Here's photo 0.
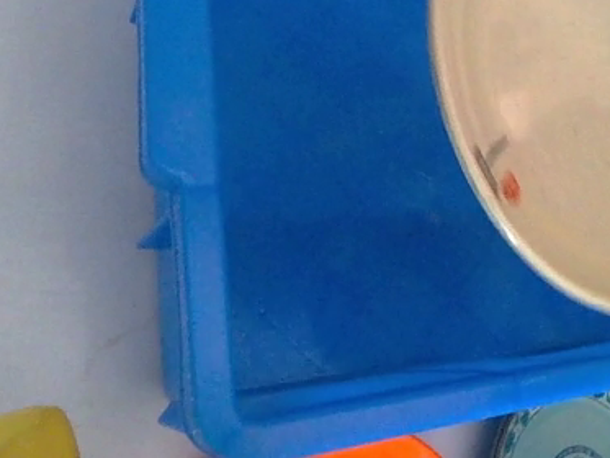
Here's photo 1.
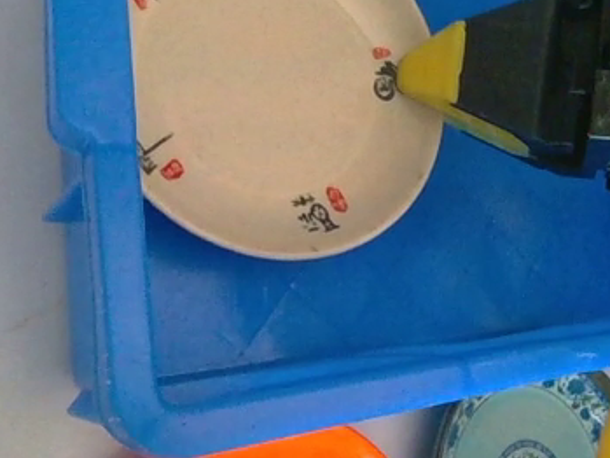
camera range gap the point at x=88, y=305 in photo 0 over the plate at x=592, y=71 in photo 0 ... 1.9 inches
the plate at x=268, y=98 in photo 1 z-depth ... 10.9 inches
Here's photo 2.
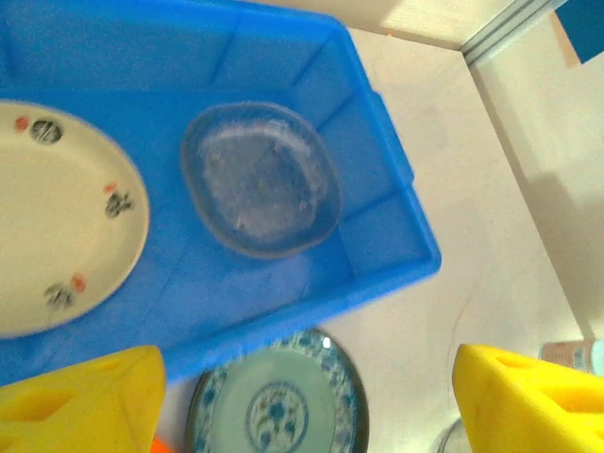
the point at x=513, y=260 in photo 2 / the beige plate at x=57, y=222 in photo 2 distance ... 21.3 inches
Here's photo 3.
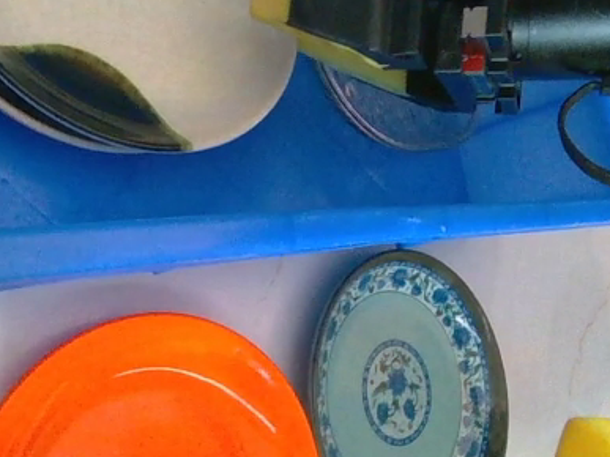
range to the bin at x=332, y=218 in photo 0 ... 11.7 inches
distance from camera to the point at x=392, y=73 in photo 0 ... 13.0 inches
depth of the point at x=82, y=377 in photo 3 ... 8.4 inches
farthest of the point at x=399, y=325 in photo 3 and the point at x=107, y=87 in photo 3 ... the point at x=399, y=325 in photo 3
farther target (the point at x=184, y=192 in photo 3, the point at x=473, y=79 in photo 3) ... the point at x=184, y=192 in photo 3
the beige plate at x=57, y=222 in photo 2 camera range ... 9.7 inches
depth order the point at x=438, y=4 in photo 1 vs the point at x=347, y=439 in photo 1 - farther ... the point at x=438, y=4 in photo 1
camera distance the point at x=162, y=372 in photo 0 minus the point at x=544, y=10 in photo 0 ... 2.5 inches
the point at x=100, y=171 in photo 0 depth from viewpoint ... 10.4 inches
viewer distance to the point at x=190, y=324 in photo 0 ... 6.7 inches
